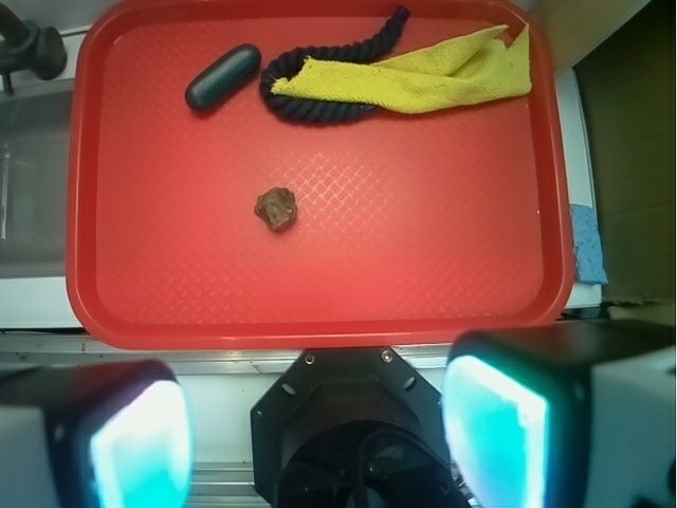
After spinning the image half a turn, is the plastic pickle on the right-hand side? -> yes
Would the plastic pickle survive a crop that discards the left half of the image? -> no
